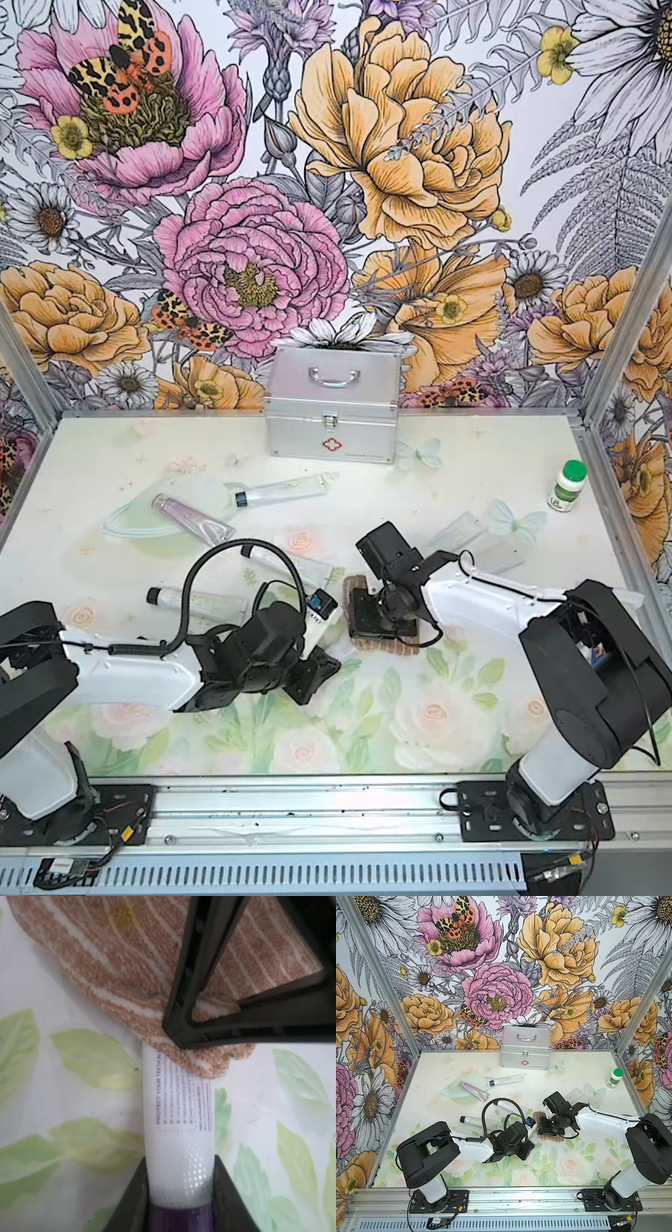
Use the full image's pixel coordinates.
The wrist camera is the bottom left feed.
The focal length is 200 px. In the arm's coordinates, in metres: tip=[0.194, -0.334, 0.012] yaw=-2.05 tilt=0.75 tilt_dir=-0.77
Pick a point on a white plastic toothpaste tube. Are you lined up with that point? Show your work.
White plastic toothpaste tube: pixel (178, 1124)
Spot straight below the gripper: (184, 1169)
Offset right in the image ≈ -0.007 m
Offset up in the image ≈ 0.020 m
Image right, in the arm's axes = (cos(yaw), sin(yaw)) = (cos(-2.05), sin(-2.05)) = (-0.461, -0.887)
Image up, in the arm's axes = (-sin(yaw), cos(yaw)) = (0.887, -0.461)
Move = offset right × image right + offset up × image up = -0.007 × (-0.461, -0.887) + 0.020 × (0.887, -0.461) = (0.021, -0.003) m
New position = tip + move = (0.194, -0.334) + (0.021, -0.003) = (0.215, -0.337) m
Length of the move = √(0.021² + (-0.003)²) = 0.021 m
Lined up (within 0.02 m)? 0.021 ≥ 0.02, so no
